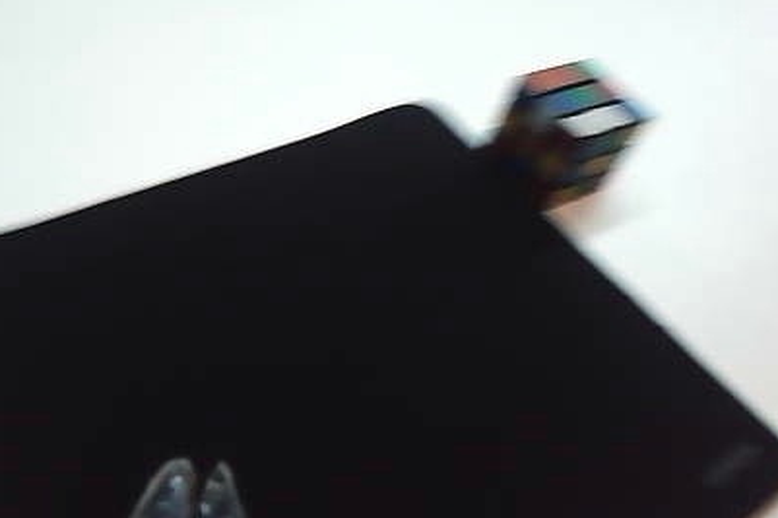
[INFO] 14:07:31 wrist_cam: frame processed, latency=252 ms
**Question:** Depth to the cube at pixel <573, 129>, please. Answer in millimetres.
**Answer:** 482 millimetres

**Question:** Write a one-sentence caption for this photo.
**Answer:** A blurry multicoloured puzzle cube sits by the edge of a black mat on a white surface.

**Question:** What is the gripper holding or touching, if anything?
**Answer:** It isn't holding anything.

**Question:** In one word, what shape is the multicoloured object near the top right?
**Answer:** Cube

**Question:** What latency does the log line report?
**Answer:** 252 ms

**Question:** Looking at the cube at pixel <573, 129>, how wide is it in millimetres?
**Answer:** 76 millimetres

